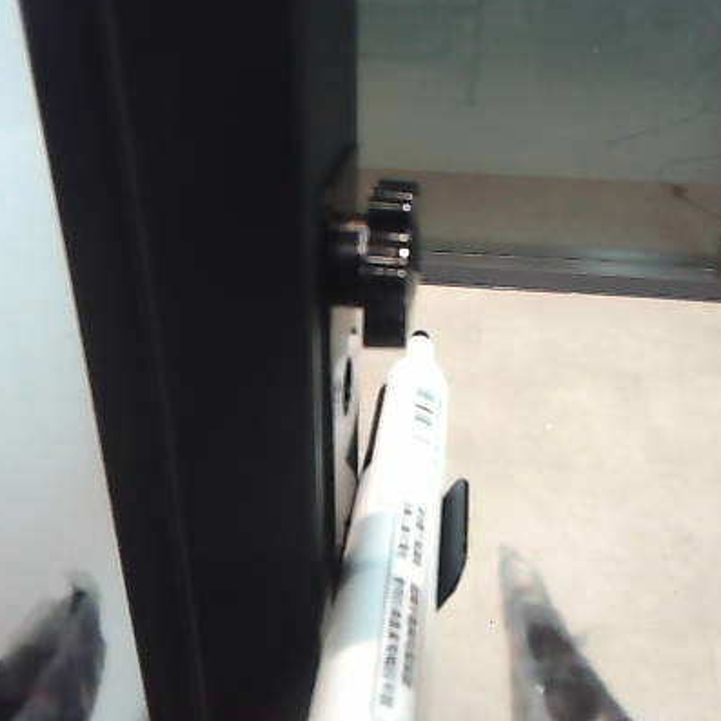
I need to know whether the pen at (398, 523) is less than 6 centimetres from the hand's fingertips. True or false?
True
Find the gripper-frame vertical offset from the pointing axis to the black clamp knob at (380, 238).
Up 3.5 centimetres
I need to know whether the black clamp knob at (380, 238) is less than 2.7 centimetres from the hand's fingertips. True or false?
False
